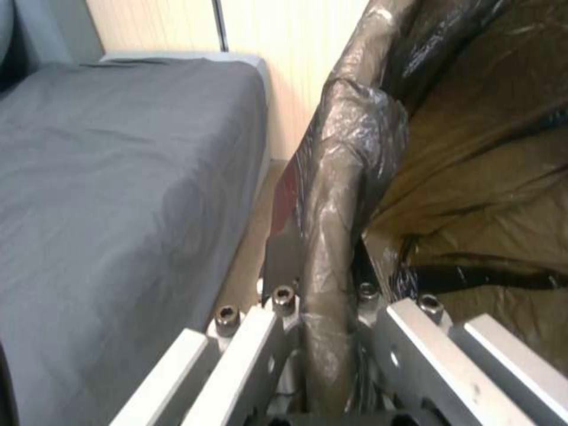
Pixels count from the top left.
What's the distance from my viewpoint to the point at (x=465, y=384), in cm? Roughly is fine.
Approximately 7 cm.
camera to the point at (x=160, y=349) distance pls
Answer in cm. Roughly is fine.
Approximately 41 cm.
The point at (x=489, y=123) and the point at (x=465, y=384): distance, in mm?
Approximately 163 mm.
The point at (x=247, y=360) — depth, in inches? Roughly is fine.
Approximately 3 in.
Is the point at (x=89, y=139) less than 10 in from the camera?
No.
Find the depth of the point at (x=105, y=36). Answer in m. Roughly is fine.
Approximately 0.92 m.
